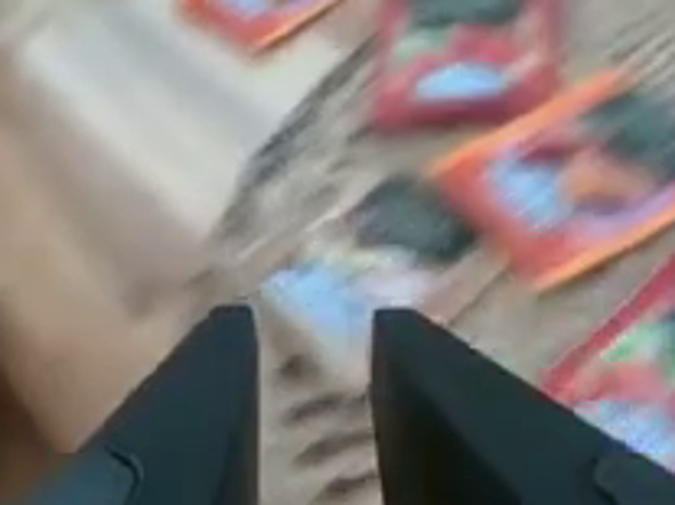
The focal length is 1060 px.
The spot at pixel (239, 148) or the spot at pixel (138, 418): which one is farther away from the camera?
The spot at pixel (239, 148)

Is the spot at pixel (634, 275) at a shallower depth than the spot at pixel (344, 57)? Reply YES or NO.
YES

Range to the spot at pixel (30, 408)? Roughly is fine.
31 centimeters

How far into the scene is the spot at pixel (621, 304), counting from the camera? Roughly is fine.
31 centimeters

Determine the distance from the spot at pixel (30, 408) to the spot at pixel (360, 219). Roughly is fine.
12 centimeters

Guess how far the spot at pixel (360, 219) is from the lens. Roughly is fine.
35 centimeters

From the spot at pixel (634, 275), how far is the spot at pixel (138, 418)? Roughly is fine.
25 centimeters

